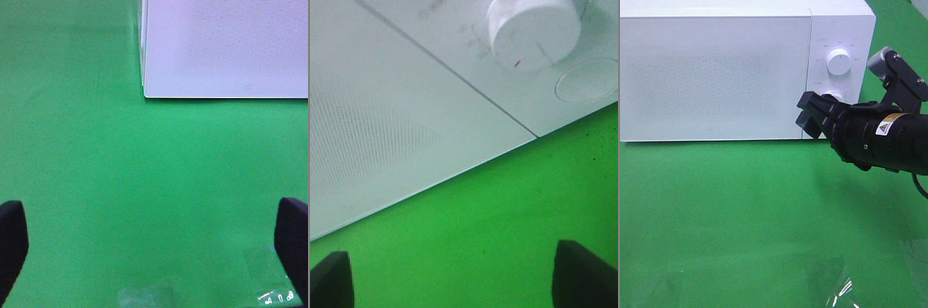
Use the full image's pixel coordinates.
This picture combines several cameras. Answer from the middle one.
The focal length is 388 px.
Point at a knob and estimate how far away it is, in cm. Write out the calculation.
Pixel: (534, 26)
Opposite edges: (489, 35), (579, 35)
Apparent size = 579 - 489 = 90 px
Real size ≈ 3.5 cm
Distance from the camera = focal length · real size / apparent size = 388 · 3.5 / 90 = 15.1 cm
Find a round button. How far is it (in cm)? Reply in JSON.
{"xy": [591, 80], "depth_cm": 19.9}
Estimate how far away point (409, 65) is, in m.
0.183
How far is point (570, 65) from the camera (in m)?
0.188
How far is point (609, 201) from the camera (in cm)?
22.3
